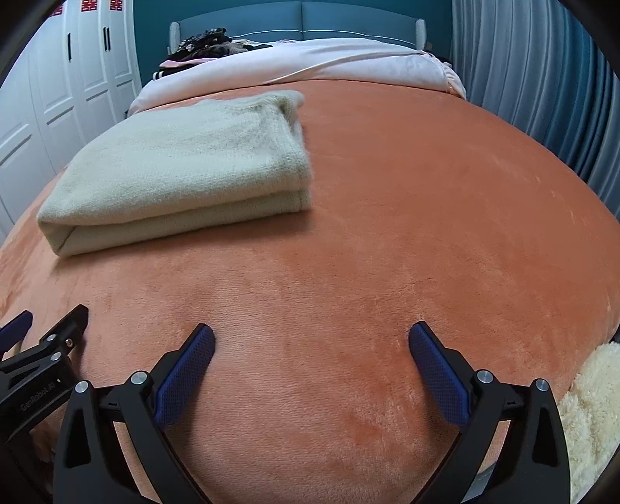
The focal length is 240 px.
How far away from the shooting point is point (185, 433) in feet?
0.24

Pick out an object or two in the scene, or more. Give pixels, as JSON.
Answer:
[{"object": "fluffy cream rug", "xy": [593, 406]}]

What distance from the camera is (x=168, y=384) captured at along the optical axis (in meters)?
0.07

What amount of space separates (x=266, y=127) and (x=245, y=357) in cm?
14.3

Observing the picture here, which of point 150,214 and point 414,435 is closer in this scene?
point 414,435

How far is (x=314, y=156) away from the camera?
0.737 feet

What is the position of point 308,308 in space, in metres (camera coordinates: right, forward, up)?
(-0.002, 0.115, -0.022)

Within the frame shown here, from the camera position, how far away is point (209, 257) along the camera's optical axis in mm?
135

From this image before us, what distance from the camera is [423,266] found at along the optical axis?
132 mm

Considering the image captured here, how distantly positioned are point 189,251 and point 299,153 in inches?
3.59

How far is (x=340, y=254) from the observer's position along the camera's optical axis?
138 millimetres

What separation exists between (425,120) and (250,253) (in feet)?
1.47

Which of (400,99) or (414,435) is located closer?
(414,435)

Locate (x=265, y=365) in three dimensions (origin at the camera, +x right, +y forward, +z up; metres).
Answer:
(-0.020, 0.096, -0.044)

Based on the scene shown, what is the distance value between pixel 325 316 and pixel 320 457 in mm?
65

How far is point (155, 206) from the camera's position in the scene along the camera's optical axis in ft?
0.42

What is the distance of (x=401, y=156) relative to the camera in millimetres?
235

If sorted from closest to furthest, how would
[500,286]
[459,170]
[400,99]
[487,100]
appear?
[500,286] < [459,170] < [400,99] < [487,100]
